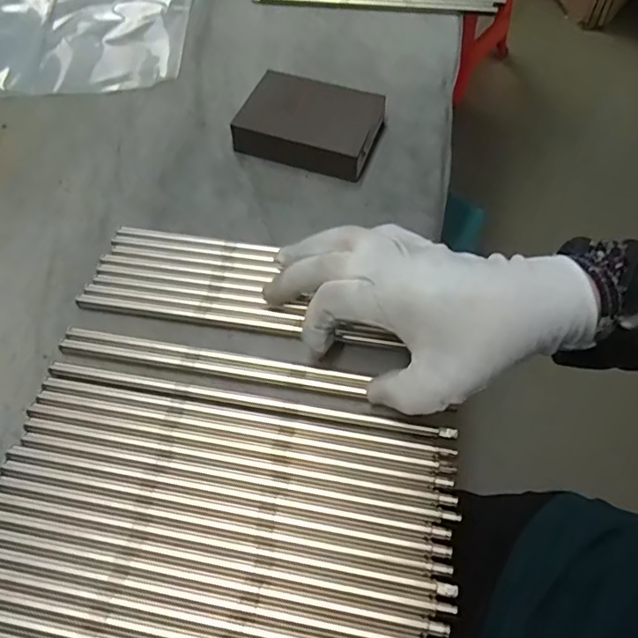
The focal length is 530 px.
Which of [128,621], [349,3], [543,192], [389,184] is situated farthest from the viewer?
[543,192]

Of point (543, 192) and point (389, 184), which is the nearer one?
point (389, 184)

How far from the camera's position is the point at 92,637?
232mm

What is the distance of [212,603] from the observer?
0.24 metres

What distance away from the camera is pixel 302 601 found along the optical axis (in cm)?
23.7

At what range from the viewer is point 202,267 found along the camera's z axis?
336 mm

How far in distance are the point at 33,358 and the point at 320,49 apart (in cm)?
35.2

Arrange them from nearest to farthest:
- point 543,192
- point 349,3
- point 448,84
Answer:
point 448,84, point 349,3, point 543,192

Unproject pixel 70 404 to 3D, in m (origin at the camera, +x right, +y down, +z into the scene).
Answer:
(-0.137, 0.047, 0.291)

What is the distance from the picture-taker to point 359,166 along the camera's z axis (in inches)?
14.65

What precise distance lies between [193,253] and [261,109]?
4.91 inches

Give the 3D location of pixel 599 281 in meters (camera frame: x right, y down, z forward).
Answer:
(0.133, -0.018, 0.250)

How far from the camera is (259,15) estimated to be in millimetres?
500

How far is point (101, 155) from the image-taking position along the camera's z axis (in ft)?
1.31

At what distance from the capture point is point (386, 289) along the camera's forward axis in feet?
0.83

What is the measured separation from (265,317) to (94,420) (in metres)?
0.11

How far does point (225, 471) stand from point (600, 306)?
0.20 m

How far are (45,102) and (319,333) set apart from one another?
1.101 feet

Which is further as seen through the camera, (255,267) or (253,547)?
(255,267)

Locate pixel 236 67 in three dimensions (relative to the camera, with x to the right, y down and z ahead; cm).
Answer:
(-7.1, -21.7, 45.6)

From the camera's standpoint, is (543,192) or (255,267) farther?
(543,192)

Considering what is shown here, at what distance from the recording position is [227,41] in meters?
0.47

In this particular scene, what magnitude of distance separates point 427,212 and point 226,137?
165 millimetres
